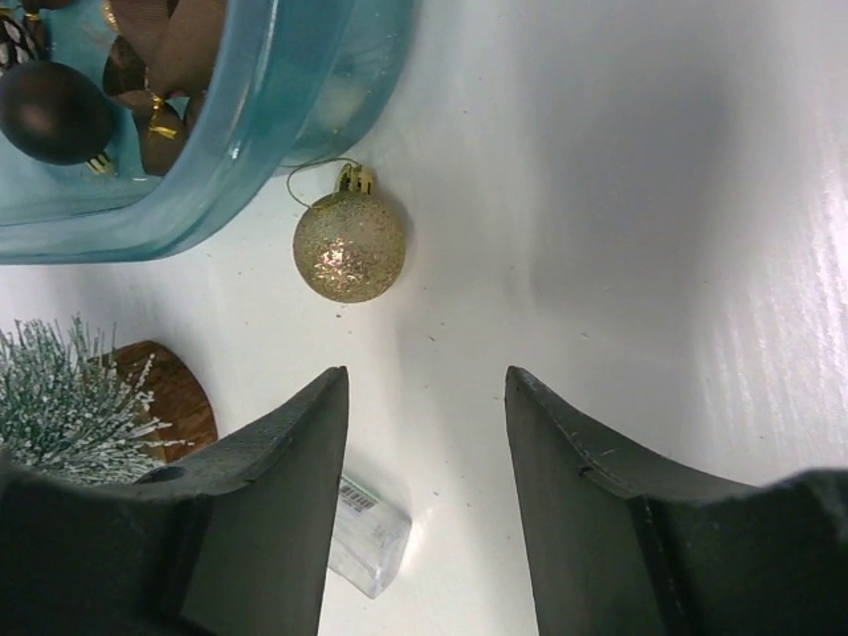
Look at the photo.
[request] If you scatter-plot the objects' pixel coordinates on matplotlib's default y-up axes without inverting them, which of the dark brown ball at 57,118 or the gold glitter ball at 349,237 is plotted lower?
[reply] the dark brown ball
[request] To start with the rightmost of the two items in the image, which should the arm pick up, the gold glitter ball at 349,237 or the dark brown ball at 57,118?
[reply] the gold glitter ball
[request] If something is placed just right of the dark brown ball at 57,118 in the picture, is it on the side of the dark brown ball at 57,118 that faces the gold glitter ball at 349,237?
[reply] yes
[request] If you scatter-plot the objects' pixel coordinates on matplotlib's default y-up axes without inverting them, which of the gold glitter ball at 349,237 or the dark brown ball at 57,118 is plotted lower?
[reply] the dark brown ball
